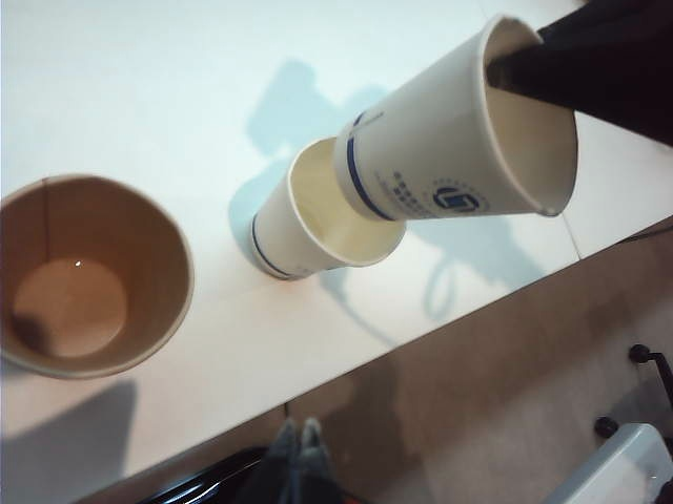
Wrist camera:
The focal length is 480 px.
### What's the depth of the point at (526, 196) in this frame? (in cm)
16.6cm

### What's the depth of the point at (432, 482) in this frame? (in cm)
125.7cm

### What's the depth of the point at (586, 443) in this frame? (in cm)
163.2cm

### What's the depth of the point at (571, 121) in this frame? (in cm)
20.2cm

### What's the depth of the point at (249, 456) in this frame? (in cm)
97.8cm

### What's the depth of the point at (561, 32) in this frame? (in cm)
18.3cm

